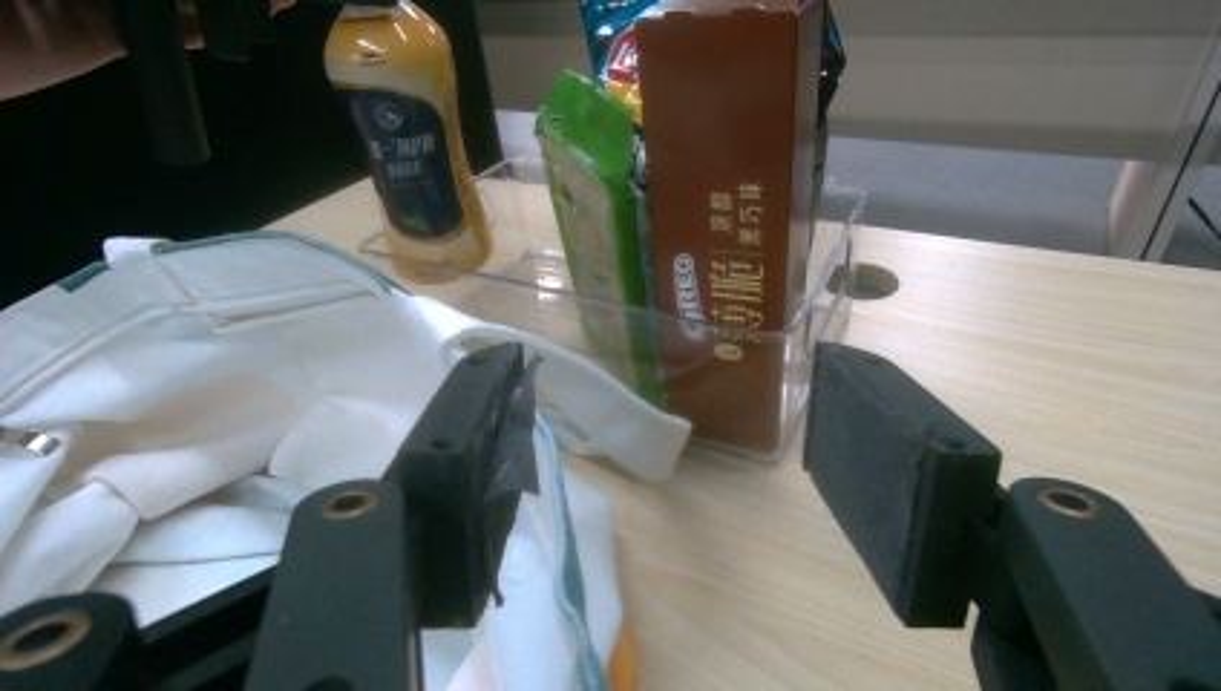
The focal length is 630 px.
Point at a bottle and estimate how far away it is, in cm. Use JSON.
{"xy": [387, 44], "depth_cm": 28.4}
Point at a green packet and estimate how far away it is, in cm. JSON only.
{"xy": [583, 125], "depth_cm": 27.8}
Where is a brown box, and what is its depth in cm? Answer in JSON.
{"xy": [727, 56], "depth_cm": 20.1}
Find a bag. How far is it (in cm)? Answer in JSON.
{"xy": [226, 367], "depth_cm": 29.9}
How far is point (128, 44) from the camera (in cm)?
28.5
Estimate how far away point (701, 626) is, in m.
0.239
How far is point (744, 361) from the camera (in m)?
0.269
